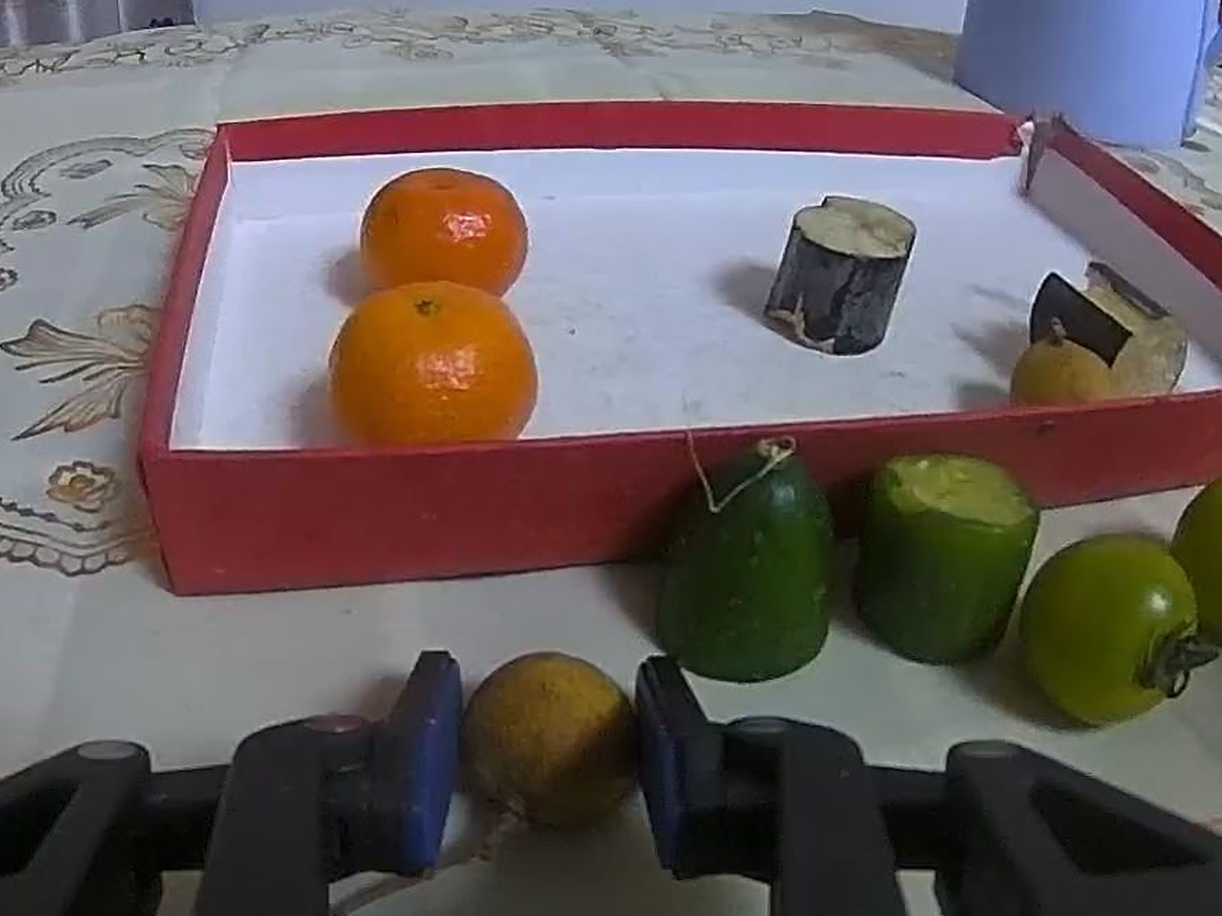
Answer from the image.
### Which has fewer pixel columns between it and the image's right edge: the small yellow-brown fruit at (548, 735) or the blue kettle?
The blue kettle

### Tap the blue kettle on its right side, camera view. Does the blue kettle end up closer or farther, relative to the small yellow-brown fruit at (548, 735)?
Closer

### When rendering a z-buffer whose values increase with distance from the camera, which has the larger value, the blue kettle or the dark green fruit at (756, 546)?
The blue kettle

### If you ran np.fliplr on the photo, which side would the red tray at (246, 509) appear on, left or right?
Right

